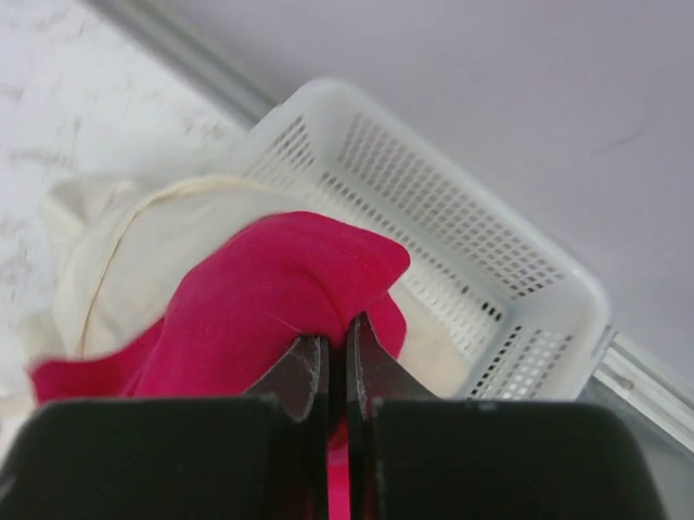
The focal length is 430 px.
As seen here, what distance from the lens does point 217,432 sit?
0.032m

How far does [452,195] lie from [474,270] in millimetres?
106

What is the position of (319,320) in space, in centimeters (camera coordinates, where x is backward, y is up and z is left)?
(-12.2, -1.7, 0.7)

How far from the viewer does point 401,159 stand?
1.319 ft

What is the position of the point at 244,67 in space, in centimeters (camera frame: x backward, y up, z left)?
(-50.4, 23.2, 12.0)

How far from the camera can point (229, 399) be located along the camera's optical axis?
0.113 feet

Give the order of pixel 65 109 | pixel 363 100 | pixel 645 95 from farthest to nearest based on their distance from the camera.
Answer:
pixel 65 109 → pixel 363 100 → pixel 645 95

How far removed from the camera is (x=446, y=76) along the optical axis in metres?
0.312

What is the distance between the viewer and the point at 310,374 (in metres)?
0.089

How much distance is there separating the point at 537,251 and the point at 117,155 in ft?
1.450

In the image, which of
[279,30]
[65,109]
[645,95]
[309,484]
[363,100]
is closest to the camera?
[309,484]

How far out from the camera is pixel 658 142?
247 millimetres

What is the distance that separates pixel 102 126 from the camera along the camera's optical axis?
1.524 ft

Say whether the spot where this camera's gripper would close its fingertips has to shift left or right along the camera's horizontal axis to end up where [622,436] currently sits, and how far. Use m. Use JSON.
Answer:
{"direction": "right", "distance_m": 0.023}

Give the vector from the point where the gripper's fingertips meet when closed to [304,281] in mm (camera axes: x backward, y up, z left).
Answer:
(17, 14, 11)

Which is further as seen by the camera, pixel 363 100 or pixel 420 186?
pixel 420 186

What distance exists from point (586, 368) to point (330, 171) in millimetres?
314

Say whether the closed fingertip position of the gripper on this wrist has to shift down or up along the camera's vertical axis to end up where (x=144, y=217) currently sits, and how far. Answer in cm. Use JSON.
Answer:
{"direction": "up", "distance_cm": 5.3}

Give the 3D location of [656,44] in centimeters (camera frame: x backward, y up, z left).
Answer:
(-20.6, 10.6, -15.3)

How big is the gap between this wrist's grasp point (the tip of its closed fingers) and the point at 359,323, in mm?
22

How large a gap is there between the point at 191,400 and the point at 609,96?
0.942 ft

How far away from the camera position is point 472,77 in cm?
29.7

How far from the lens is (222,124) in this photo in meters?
0.478

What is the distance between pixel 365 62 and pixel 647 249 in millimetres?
274

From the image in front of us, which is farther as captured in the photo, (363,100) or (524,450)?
(363,100)

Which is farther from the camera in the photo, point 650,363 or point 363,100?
point 650,363

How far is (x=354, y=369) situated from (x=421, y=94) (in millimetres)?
308
